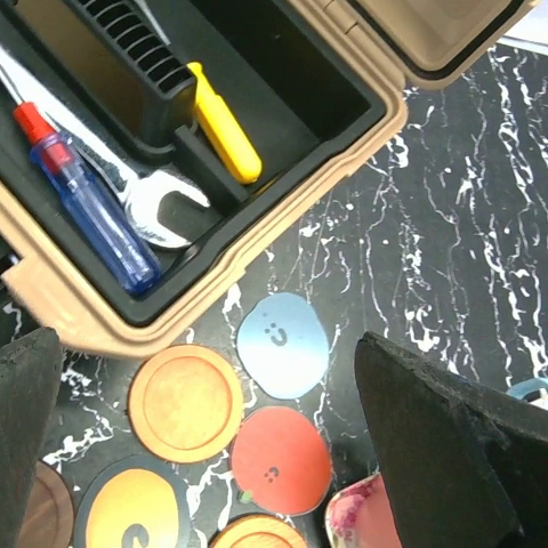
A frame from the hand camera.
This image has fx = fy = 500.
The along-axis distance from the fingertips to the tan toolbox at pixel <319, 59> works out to 0.21 m.
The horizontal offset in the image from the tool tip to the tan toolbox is 0.07 m right.
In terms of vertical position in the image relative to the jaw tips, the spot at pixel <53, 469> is further down.
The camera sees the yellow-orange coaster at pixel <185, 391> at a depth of 0.38 m.
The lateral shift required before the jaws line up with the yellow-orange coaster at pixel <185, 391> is 0.02 m left.
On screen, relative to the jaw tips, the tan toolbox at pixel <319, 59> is higher.
